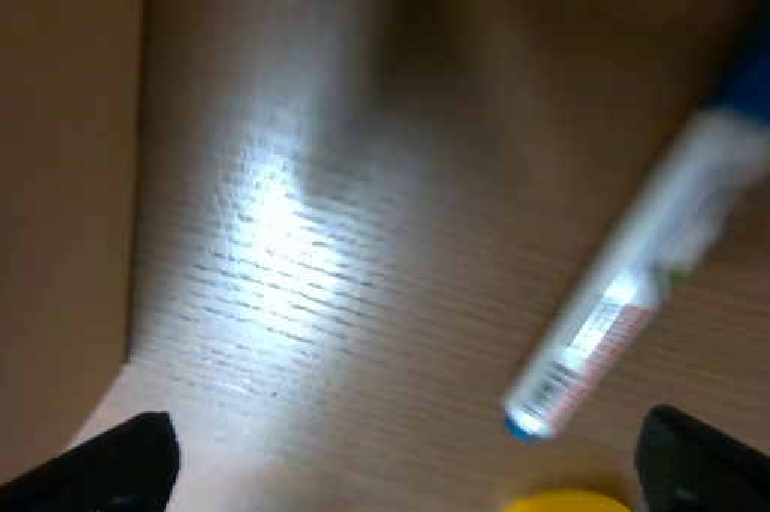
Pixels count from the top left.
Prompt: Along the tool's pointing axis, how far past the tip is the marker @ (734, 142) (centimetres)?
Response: Roughly 2.3 centimetres.

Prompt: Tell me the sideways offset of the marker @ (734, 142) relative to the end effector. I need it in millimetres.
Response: 63 millimetres right.

